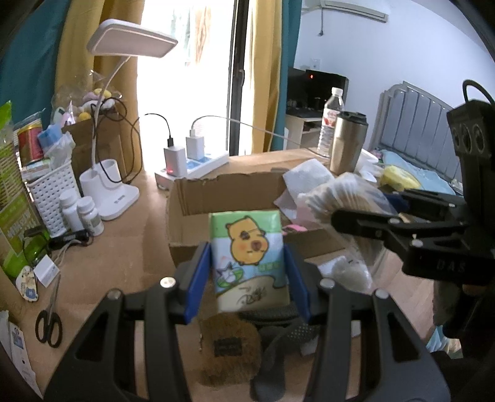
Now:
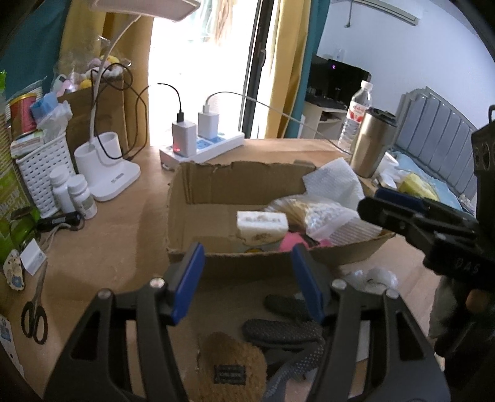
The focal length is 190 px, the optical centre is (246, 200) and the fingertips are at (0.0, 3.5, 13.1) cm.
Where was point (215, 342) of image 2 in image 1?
[213, 321]
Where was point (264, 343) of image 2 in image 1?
[258, 321]
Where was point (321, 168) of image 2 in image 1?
[295, 170]
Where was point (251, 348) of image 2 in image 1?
[245, 323]
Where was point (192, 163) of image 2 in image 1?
[184, 179]
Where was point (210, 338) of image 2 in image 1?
[209, 319]
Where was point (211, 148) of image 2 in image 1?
[200, 168]
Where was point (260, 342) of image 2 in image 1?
[254, 321]
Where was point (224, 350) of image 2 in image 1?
[221, 326]
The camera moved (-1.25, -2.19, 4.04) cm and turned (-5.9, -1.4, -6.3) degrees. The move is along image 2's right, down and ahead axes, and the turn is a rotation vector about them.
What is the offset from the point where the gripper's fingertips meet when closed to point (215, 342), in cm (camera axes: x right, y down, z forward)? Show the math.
In image 1: (213, 321)
Lens distortion: too large to triangulate
Depth by eye ~ 11.8 cm
Right of the camera ~ -2.5 cm
Down from the camera ~ 11.3 cm
Offset = (right, down, depth) - fingertips = (-2.5, 11.3, 11.8) - (0.0, 3.5, 13.1) = (-2.5, 7.8, -1.3) cm
Would closing now pinch that exact spot? no
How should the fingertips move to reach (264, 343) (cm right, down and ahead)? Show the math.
In image 1: (258, 321)
Lens distortion: too large to triangulate
Depth by eye ~ 13.0 cm
Right of the camera ~ 1.6 cm
Down from the camera ~ 12.4 cm
Offset = (right, down, depth) - fingertips = (1.6, 12.4, 13.0) - (0.0, 3.5, 13.1) = (1.6, 8.9, -0.1) cm
Would closing now pinch that exact spot? no
